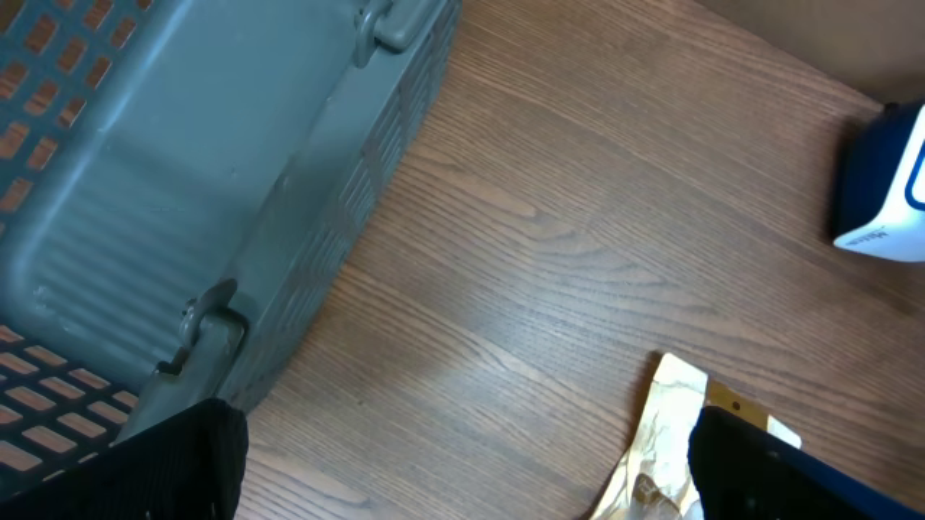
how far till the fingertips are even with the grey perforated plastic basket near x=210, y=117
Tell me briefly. Around 34.3cm to go.
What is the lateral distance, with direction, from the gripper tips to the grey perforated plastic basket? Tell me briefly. 21.9cm left, roughly.
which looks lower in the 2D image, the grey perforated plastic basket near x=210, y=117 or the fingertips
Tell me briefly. In the 2D image, the fingertips appear lower than the grey perforated plastic basket near x=210, y=117.
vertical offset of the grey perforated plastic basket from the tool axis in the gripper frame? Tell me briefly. Around 0.7cm up, I think.
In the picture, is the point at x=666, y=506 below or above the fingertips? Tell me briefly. In the picture, the point at x=666, y=506 is below the fingertips.
